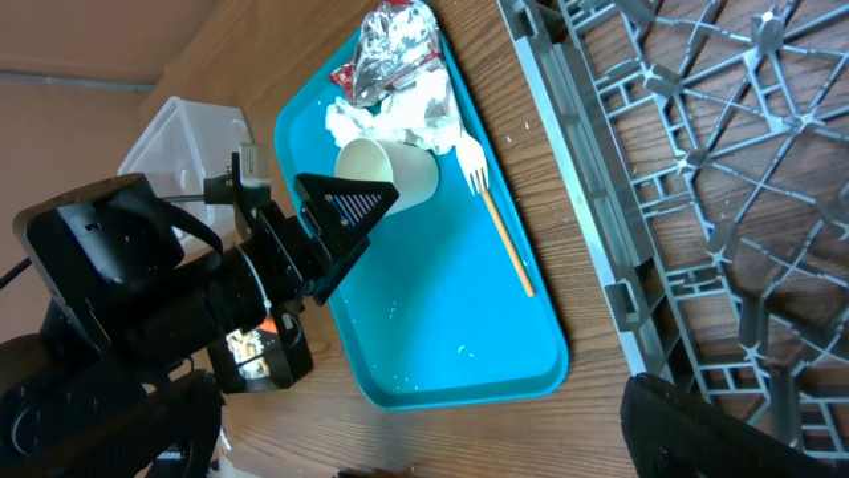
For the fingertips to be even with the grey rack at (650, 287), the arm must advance one hundred eighty-seven millimetres.
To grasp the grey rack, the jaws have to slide right.
